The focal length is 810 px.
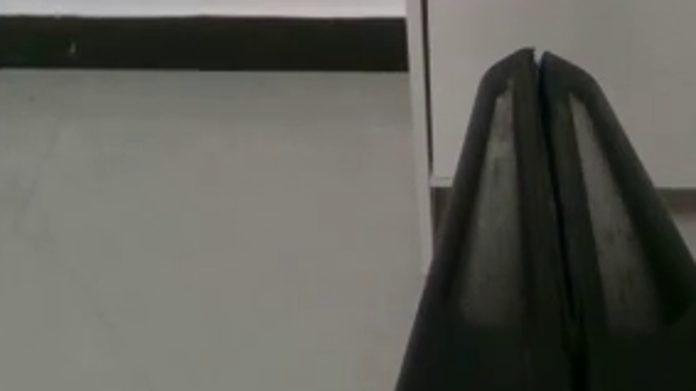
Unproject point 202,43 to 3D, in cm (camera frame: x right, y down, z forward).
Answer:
(-15.5, -16.7, 89.8)

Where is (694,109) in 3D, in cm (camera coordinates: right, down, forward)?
(24.3, -5.9, 53.8)

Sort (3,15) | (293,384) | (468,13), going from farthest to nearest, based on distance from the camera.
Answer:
(3,15), (293,384), (468,13)

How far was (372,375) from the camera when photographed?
70.5 cm

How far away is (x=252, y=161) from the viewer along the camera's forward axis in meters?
0.85

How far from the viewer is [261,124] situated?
2.883ft

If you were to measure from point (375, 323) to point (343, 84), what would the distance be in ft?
0.94

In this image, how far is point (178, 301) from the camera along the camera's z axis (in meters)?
0.77

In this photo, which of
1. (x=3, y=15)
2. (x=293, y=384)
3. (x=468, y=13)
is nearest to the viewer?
(x=468, y=13)

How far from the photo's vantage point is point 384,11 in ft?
2.77

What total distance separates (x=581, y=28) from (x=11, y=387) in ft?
1.83

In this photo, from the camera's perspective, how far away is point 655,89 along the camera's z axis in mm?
524

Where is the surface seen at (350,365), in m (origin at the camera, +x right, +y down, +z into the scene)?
(0.004, 0.143, 0.714)

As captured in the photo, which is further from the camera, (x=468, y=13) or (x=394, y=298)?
(x=394, y=298)

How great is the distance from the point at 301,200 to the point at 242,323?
0.14 meters

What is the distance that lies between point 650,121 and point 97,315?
51.1cm

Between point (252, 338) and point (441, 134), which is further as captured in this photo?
point (252, 338)

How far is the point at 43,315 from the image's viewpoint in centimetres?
77.9

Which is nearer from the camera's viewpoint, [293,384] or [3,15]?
[293,384]

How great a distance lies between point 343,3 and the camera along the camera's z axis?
0.85 meters

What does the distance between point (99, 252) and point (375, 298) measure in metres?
0.27

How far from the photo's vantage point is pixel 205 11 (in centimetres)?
87.3

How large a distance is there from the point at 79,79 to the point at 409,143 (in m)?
0.38
